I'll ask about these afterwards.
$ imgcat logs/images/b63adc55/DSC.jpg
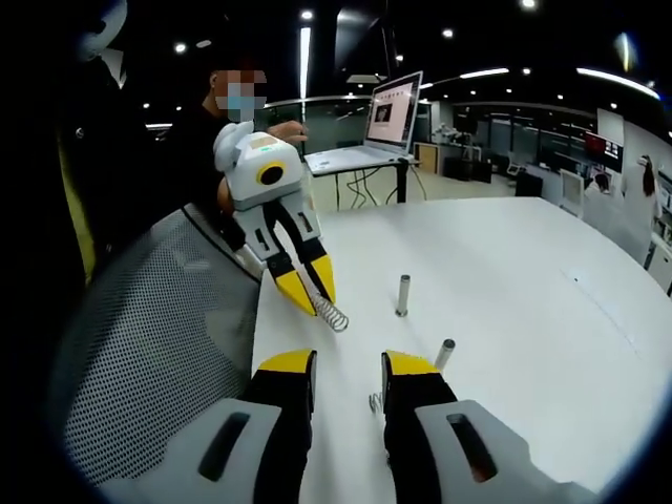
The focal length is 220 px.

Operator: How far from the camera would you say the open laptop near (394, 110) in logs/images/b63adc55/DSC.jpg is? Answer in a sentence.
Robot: From where the picture was taken, the open laptop near (394, 110) in logs/images/b63adc55/DSC.jpg is about 21.0 in away.
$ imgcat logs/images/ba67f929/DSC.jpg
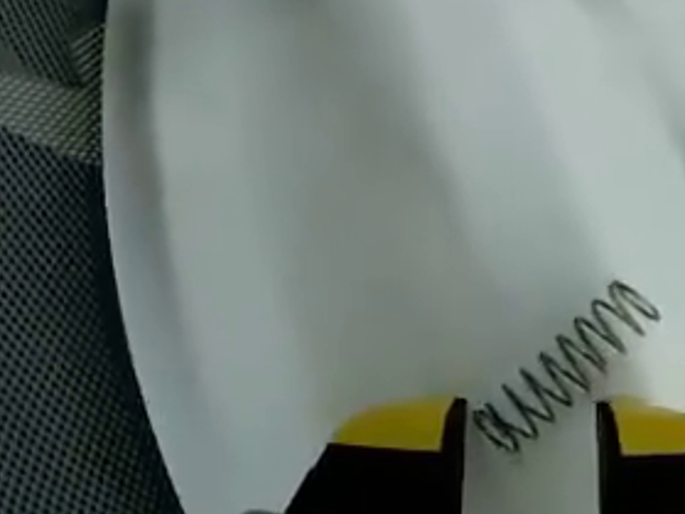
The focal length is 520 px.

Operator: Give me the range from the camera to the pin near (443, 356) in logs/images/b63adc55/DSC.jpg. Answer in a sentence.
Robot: Along the camera's viewing axis, the pin near (443, 356) in logs/images/b63adc55/DSC.jpg is 6.5 in out.
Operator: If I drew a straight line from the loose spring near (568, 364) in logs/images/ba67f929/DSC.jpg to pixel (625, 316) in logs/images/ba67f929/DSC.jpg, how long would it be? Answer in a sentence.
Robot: Going straight from the loose spring near (568, 364) in logs/images/ba67f929/DSC.jpg to pixel (625, 316) in logs/images/ba67f929/DSC.jpg covers 0.8 in.
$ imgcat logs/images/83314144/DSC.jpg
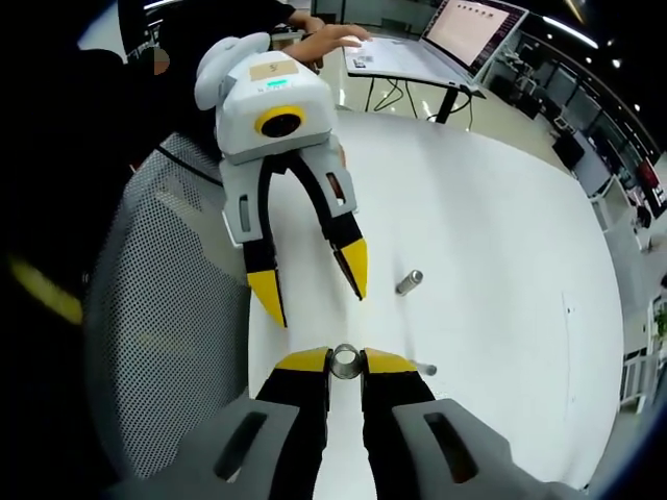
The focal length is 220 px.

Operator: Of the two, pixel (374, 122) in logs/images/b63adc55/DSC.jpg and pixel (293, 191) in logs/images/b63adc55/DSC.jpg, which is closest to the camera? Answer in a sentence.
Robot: Of the two, pixel (374, 122) in logs/images/b63adc55/DSC.jpg and pixel (293, 191) in logs/images/b63adc55/DSC.jpg, the one nearest the camera is pixel (293, 191) in logs/images/b63adc55/DSC.jpg.
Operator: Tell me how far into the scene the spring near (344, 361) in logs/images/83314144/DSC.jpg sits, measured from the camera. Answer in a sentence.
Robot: The estimated depth of the spring near (344, 361) in logs/images/83314144/DSC.jpg from the camera is 4.5 in.
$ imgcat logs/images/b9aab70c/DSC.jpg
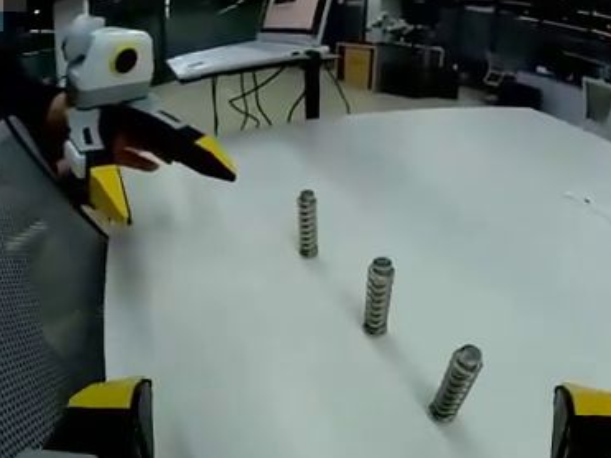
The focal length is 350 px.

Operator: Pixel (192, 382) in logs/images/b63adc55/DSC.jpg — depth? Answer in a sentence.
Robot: The range from the camera to pixel (192, 382) in logs/images/b63adc55/DSC.jpg is 6.0 in.
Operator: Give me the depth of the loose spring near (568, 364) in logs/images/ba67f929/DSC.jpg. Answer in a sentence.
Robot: From where the picture was taken, the loose spring near (568, 364) in logs/images/ba67f929/DSC.jpg is about 4.9 in away.
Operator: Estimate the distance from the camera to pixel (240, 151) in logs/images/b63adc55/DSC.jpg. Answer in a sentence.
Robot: The estimated depth of pixel (240, 151) in logs/images/b63adc55/DSC.jpg from the camera is 6.7 in.
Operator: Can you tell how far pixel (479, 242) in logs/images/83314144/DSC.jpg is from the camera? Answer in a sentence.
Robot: The estimated depth of pixel (479, 242) in logs/images/83314144/DSC.jpg from the camera is 12.1 in.
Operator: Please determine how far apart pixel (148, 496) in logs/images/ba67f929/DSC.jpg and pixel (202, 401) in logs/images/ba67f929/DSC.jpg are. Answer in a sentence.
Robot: Between pixel (148, 496) in logs/images/ba67f929/DSC.jpg and pixel (202, 401) in logs/images/ba67f929/DSC.jpg, the distance is 2.4 in.
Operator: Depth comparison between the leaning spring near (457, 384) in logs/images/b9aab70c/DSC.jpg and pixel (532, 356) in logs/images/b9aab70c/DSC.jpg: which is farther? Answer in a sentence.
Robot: Between the leaning spring near (457, 384) in logs/images/b9aab70c/DSC.jpg and pixel (532, 356) in logs/images/b9aab70c/DSC.jpg, the more distant from the lens is pixel (532, 356) in logs/images/b9aab70c/DSC.jpg.
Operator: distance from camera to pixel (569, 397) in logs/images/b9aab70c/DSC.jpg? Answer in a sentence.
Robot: The distance between the lens and pixel (569, 397) in logs/images/b9aab70c/DSC.jpg is 2.9 in.
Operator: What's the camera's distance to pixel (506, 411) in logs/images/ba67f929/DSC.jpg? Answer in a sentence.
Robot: By my estimate, pixel (506, 411) in logs/images/ba67f929/DSC.jpg is 5.0 in from the camera.
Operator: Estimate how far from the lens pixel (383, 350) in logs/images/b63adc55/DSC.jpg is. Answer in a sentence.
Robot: Pixel (383, 350) in logs/images/b63adc55/DSC.jpg sits 9.1 in from the camera.
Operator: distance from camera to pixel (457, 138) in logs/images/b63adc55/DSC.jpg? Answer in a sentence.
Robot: The camera depth at pixel (457, 138) in logs/images/b63adc55/DSC.jpg is 146.8 in.
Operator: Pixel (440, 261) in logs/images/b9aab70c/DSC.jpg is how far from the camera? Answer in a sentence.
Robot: The estimated depth of pixel (440, 261) in logs/images/b9aab70c/DSC.jpg from the camera is 11.4 in.
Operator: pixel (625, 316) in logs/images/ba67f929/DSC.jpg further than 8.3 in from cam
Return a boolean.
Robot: false
